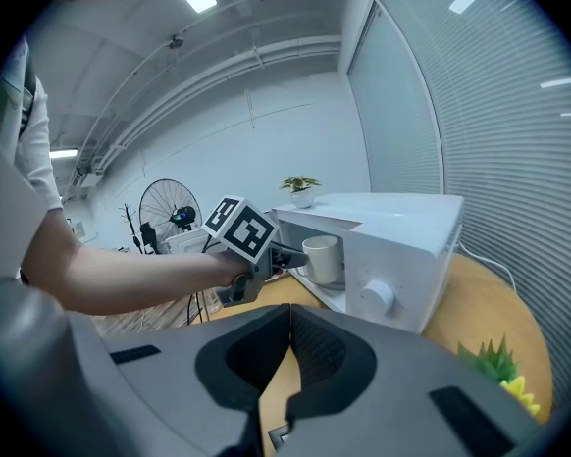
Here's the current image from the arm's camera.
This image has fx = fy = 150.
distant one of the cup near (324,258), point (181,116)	point (181,116)
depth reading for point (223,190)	2168 mm
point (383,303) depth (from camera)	126 mm
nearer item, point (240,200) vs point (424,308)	point (424,308)
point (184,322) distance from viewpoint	1208 mm
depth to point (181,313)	1340 mm
